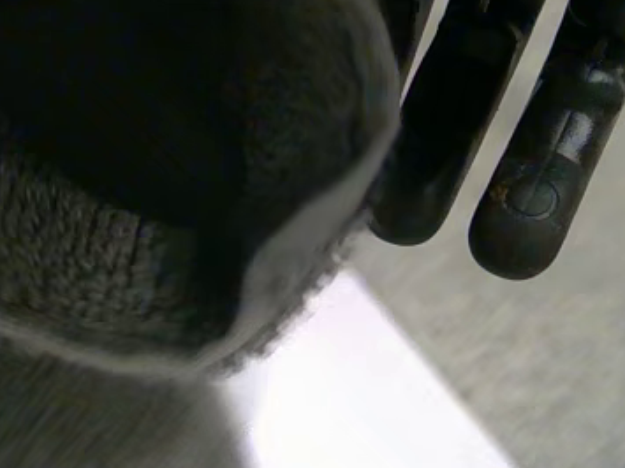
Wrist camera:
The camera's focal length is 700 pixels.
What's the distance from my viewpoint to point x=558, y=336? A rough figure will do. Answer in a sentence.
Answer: From where the picture was taken, point x=558, y=336 is about 51 centimeters away.
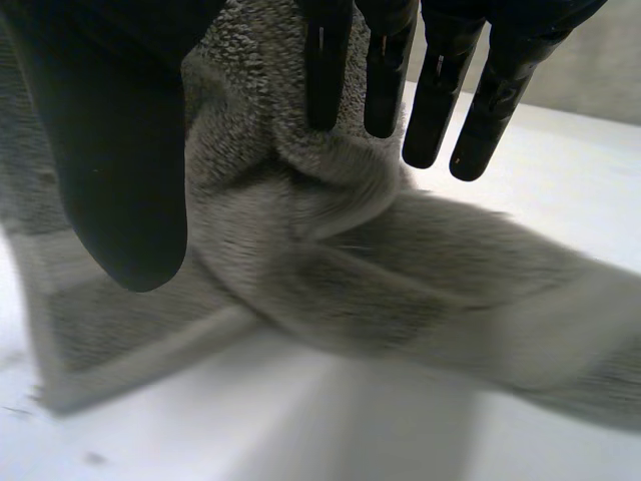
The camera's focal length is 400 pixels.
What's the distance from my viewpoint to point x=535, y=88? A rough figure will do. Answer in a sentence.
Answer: From where the picture was taken, point x=535, y=88 is about 59 centimeters away.
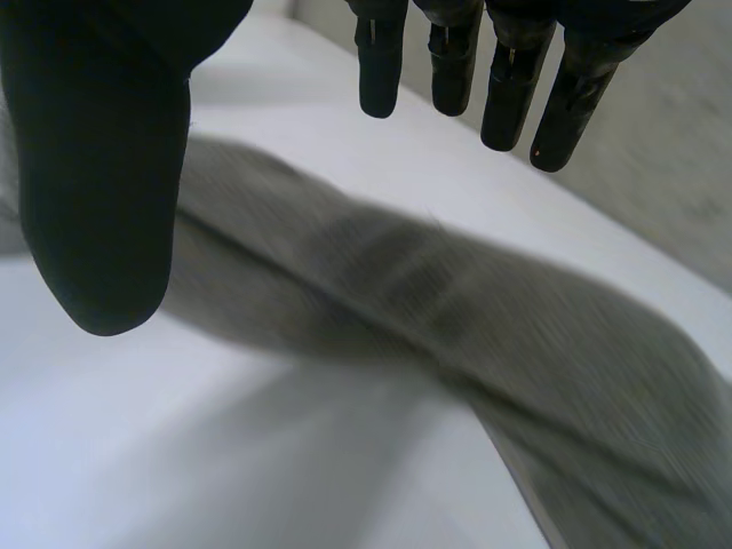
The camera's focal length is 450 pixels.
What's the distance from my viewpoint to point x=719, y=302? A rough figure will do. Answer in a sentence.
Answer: From where the picture was taken, point x=719, y=302 is about 54 centimeters away.
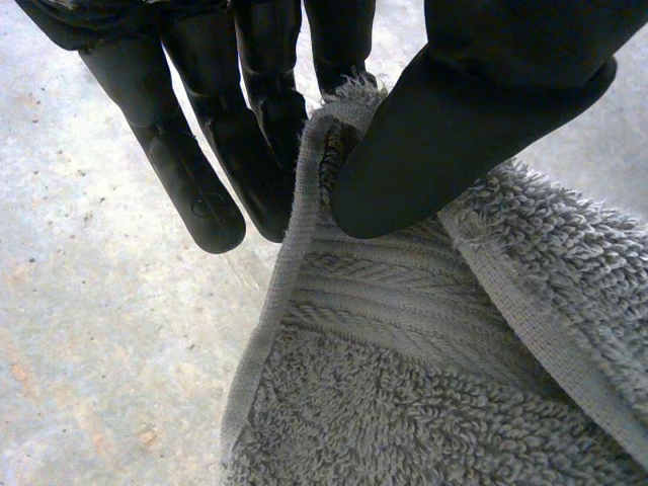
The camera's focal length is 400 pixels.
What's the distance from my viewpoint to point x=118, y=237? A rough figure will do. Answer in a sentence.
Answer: From where the picture was taken, point x=118, y=237 is about 67 centimeters away.
